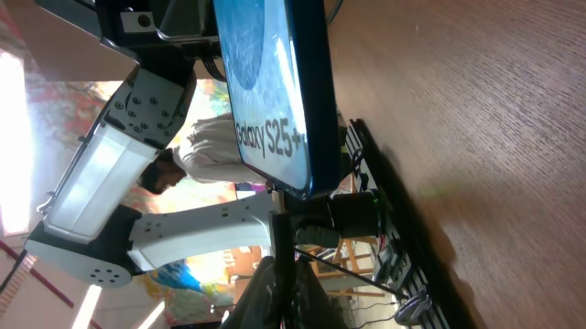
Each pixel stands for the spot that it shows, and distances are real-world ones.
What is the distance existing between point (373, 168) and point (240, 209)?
209mm

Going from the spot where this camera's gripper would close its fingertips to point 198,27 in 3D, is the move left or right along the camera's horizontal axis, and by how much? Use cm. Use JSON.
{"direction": "left", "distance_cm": 4.3}

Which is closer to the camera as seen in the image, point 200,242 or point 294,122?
point 294,122

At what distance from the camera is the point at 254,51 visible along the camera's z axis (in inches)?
3.08

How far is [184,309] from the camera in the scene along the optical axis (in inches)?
169.14

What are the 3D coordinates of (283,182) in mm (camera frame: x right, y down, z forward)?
(-2, 5, 77)

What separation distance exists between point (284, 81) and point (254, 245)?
1.164ft

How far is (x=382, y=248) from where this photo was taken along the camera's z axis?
0.390 metres

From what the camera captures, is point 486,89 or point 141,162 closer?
point 486,89

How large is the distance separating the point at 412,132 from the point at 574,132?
188 millimetres

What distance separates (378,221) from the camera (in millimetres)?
399

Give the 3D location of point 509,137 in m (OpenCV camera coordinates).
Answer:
(0.164, -0.020, 0.220)

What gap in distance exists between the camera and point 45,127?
8.897 feet

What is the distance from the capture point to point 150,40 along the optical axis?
15.5 cm

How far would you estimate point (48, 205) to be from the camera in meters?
0.331

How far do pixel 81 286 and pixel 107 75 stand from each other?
3.298m

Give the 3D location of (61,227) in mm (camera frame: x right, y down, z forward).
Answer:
(-258, 71, 332)

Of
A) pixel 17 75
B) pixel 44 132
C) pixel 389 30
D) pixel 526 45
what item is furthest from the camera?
pixel 44 132

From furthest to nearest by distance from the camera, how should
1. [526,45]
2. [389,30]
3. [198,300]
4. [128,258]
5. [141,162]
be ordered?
[198,300] → [389,30] → [128,258] → [141,162] → [526,45]

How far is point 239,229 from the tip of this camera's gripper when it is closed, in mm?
292

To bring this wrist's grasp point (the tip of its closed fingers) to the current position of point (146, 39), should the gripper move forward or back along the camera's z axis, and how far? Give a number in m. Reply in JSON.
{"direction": "forward", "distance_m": 0.060}

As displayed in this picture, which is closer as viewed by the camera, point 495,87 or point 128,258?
point 495,87

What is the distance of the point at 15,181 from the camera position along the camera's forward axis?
2.306m

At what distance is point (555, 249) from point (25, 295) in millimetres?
3680

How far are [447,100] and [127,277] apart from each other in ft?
1.393

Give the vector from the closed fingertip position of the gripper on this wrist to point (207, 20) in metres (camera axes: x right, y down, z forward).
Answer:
(-0.039, -0.102, 0.044)

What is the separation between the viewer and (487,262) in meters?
0.252
